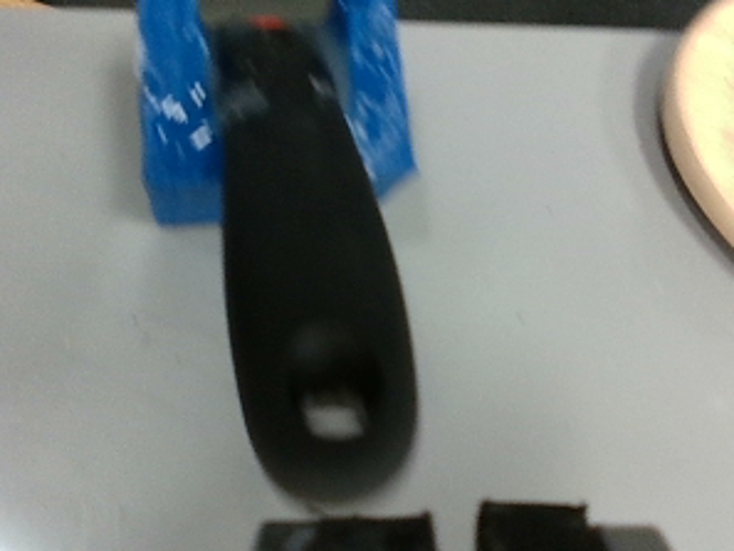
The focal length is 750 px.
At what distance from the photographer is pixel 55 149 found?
175 millimetres

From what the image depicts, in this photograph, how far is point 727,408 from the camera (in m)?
0.18

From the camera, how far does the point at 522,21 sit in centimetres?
39.1

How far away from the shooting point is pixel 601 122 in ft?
0.66

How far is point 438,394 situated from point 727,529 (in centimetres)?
7.1

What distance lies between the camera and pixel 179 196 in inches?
5.68

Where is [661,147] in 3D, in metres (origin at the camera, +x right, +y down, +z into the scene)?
(0.079, -0.035, 0.202)

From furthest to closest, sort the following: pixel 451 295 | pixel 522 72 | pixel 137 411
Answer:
1. pixel 522 72
2. pixel 451 295
3. pixel 137 411

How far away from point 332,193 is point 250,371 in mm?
30

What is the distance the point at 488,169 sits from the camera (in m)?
0.19

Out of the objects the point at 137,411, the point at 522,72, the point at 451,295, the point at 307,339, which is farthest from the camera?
the point at 522,72

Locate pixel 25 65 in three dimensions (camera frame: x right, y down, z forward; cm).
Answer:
(-8.1, -5.0, 18.2)

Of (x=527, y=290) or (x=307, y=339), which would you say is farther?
(x=527, y=290)

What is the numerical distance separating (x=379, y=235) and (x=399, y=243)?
66 mm

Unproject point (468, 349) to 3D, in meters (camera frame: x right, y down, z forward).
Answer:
(0.023, 0.017, 0.172)

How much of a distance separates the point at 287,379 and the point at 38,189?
10.2 cm

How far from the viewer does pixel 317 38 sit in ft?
0.48

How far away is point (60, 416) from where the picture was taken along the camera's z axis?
15.4 centimetres

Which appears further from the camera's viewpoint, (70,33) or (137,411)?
(70,33)

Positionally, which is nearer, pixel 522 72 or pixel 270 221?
pixel 270 221

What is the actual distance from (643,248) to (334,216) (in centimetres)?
10.9

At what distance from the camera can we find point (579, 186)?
0.19 m

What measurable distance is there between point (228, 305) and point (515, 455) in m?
0.09
